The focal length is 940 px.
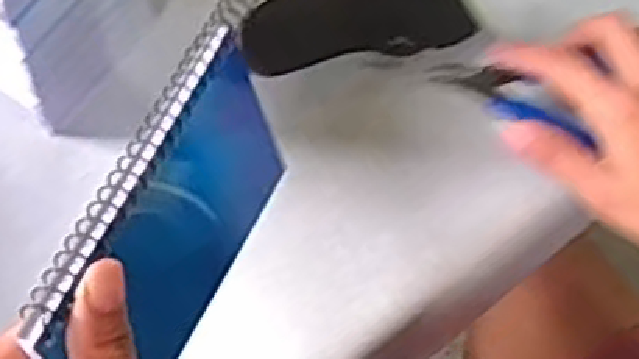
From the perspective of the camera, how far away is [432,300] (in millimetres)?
420

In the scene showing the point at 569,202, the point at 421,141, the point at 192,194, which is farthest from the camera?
the point at 421,141

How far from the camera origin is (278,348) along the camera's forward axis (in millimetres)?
420

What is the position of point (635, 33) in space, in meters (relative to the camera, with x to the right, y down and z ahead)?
(0.142, -0.066, 0.418)

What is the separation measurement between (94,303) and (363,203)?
192 mm

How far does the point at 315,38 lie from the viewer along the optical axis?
1.585 ft

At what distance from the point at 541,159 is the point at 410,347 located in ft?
0.332

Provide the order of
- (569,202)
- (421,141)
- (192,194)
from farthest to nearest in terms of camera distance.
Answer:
(421,141) > (569,202) > (192,194)

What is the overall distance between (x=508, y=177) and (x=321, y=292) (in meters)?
0.099

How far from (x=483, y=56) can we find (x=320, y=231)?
0.372 feet

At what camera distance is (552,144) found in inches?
16.30

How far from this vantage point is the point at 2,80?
44.9 cm

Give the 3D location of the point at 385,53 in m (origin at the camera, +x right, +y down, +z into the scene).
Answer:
(0.034, -0.063, 0.474)

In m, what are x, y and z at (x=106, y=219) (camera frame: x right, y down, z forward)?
(-0.064, 0.012, 0.286)

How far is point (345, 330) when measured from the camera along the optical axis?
422mm

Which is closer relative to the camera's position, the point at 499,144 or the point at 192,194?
the point at 192,194

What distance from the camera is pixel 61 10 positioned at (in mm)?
409

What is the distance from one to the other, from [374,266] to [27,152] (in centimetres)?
17.5

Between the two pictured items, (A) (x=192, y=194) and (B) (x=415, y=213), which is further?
(B) (x=415, y=213)

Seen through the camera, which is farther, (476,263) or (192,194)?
(476,263)

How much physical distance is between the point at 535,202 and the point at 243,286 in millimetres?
136

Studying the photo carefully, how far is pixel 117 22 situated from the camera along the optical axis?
1.536 feet

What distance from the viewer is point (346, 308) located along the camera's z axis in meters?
0.426
